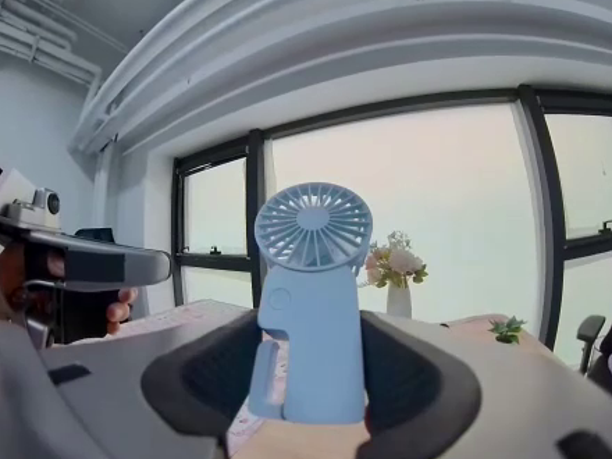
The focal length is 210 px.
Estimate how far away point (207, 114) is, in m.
1.22
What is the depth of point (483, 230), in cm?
88.8
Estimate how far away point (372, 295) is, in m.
1.07
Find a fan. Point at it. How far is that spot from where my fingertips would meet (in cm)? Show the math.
Where the fingertips would meet: pixel (297, 308), depth ~ 10.7 cm
Fan: pixel (313, 299), depth ~ 9.2 cm
Ahead = object depth - fingertip depth = 9.2 - 10.7 = -1.5 cm
Right of the fingertips ~ 0.9 cm
Down from the fingertips ~ -1.2 cm
Straight-line distance = sqrt(ahead**2 + right**2 + down**2) = sqrt((-1.5)**2 + 0.9**2 + (-1.2)**2) = 2.1 cm
